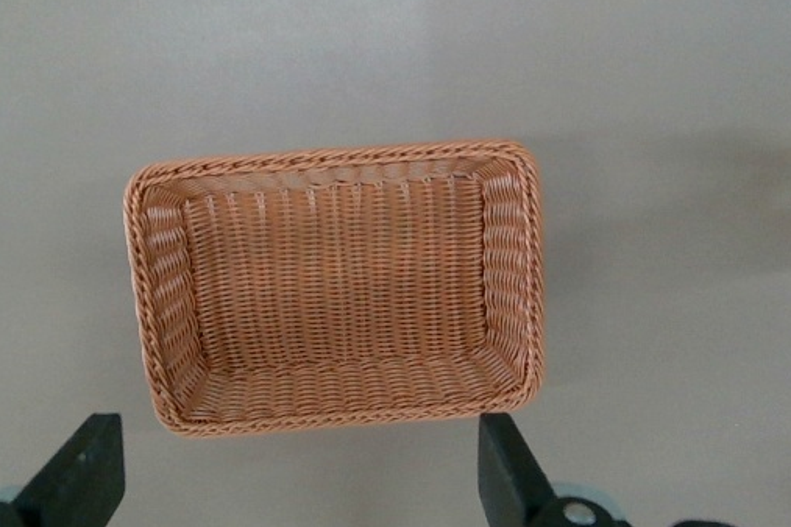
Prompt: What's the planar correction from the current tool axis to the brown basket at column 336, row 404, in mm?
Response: right: 6 mm; down: 156 mm

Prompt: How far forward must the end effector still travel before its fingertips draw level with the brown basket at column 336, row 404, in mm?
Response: 367 mm

